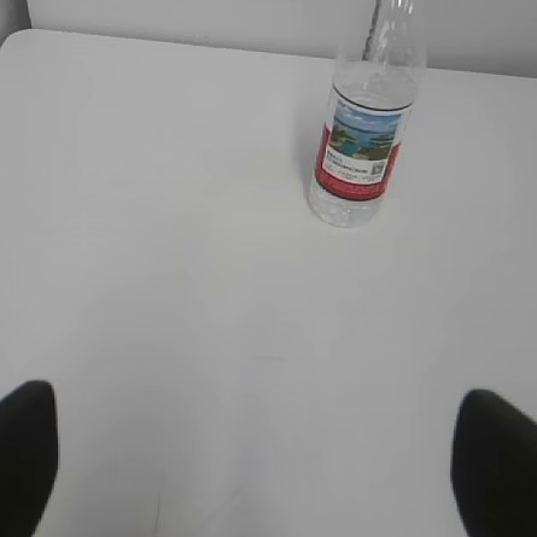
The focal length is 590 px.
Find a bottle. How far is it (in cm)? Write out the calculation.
Position in the image: (362, 132)
Endpoints: (330, 93), (408, 115)
Apparent size = sqrt((408 - 330)**2 + (115 - 93)**2) = 81 px
True size ~ 5.8 cm
Distance = focal length * true size / apparent size = 590 * 5.8 / 81 = 42.2 cm
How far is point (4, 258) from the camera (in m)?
0.460
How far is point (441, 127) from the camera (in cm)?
62.7
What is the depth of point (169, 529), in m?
0.333
